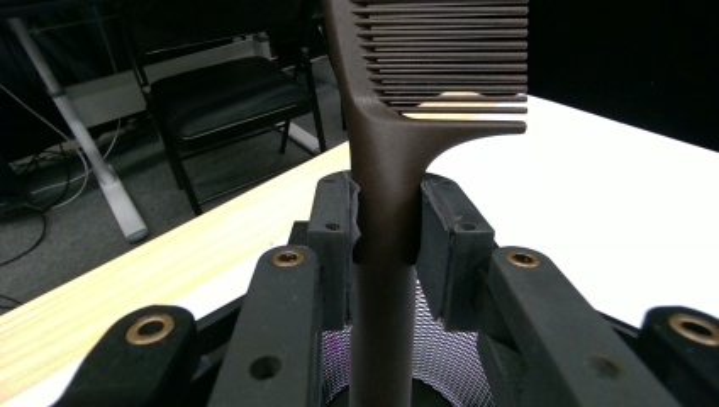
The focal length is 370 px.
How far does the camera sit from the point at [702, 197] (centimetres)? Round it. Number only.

33

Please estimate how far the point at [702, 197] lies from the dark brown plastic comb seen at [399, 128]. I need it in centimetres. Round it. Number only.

38

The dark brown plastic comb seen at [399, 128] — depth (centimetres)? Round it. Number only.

9

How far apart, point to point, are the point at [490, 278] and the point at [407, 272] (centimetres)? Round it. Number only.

3

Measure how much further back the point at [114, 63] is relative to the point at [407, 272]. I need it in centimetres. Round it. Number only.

130

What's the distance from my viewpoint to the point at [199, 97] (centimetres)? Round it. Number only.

102

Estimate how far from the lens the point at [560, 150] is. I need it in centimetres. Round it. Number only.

39

